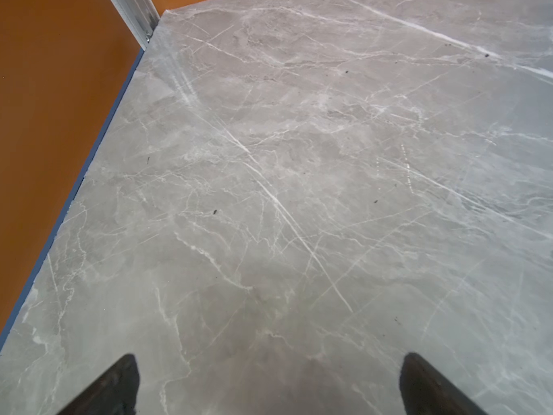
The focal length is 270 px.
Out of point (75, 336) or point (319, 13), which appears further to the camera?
point (319, 13)

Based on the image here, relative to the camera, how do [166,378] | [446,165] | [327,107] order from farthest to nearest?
[327,107] > [446,165] > [166,378]

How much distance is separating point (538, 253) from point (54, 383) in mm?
319

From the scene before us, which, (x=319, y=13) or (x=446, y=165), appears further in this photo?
(x=319, y=13)

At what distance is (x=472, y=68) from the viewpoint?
225 millimetres

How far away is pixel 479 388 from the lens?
0.131 meters

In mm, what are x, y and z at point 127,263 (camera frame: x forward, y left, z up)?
(220, 123, -43)

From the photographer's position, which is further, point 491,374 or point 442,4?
point 442,4

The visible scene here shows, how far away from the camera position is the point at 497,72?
21.8 centimetres

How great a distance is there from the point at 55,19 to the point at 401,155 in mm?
433

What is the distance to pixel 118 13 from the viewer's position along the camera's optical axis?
0.440 meters

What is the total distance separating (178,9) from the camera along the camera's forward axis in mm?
427

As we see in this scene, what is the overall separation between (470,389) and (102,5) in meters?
0.582

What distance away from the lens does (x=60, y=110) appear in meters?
0.335

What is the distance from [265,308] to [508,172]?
0.178 meters

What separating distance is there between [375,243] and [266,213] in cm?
8.1

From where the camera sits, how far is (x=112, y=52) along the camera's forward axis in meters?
0.423

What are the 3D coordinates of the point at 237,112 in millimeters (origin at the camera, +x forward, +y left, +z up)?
(275, 40, 89)

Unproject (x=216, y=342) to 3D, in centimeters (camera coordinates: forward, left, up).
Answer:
(17.3, 3.9, -8.2)

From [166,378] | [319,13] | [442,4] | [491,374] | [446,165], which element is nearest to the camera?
[491,374]

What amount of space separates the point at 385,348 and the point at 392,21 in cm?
28.7

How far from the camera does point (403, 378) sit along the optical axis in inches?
3.73

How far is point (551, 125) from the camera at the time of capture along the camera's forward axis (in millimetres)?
186
